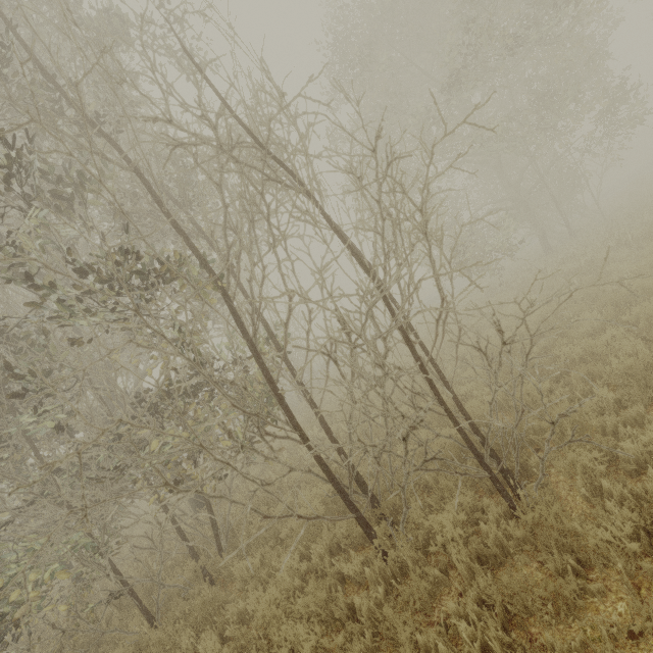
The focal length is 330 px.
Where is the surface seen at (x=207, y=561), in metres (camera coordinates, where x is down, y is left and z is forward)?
(5.23, 2.64, 7.26)

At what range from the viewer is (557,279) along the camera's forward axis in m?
11.4

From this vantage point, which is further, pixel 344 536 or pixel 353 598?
pixel 344 536

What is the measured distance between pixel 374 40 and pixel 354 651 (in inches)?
793

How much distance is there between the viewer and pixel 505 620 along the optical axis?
3.08 meters

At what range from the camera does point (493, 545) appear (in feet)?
12.5

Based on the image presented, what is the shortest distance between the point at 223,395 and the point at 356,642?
300cm

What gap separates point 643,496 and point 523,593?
5.72ft

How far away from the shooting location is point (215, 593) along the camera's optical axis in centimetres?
554

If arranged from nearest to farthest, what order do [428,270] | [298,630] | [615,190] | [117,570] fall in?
[298,630] < [117,570] < [428,270] < [615,190]

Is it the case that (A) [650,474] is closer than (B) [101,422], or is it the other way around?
(A) [650,474]

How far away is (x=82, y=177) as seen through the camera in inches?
197

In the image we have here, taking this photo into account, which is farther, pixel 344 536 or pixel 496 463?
pixel 344 536

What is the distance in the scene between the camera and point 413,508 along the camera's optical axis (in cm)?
507

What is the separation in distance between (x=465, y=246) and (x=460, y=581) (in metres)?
13.7

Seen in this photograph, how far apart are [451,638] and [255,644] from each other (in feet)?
8.91

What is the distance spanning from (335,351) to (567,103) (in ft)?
44.0

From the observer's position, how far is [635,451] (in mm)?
3881

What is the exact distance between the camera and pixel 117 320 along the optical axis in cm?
502

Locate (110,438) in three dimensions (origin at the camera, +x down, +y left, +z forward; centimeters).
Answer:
(208, 402, 608)

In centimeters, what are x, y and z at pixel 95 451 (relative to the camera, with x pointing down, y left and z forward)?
(245, 452, 639)

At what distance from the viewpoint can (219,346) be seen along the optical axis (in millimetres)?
7695

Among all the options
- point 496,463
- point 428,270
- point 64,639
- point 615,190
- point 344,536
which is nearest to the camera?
point 496,463
